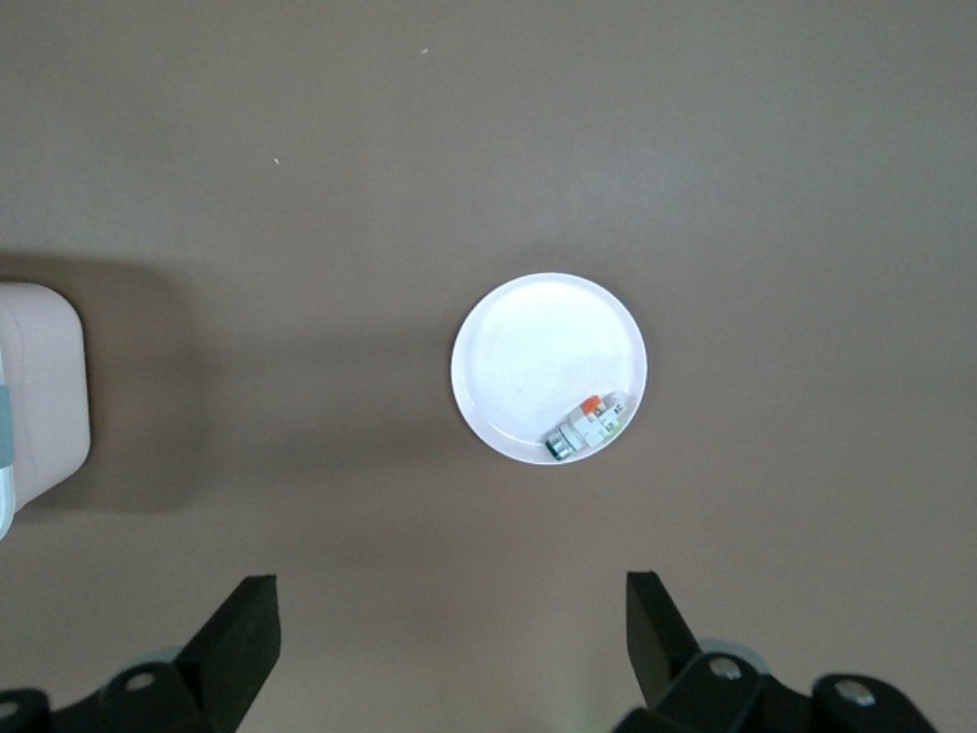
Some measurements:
For the white plate at pixel (547, 342), the width is 0.18 m.
The z-distance from the camera to the white plate at pixel (547, 342) is 0.57 m.
